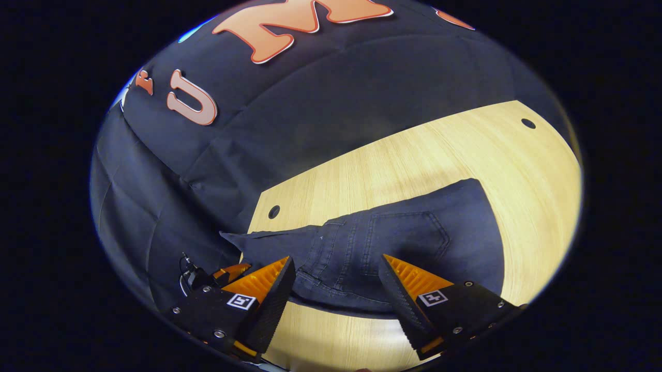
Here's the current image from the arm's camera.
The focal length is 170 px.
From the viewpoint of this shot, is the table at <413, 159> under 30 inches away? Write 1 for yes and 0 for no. 1
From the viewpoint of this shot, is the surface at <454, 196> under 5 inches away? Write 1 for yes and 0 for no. 0
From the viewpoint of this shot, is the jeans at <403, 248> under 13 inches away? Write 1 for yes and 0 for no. 1
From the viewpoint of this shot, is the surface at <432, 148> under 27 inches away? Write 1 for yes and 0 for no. 1
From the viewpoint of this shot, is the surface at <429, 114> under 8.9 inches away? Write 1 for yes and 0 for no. 0
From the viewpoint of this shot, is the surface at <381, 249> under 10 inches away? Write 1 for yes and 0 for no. 1
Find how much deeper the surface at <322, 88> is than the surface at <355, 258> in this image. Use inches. 4.5
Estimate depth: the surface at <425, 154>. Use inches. 13.1
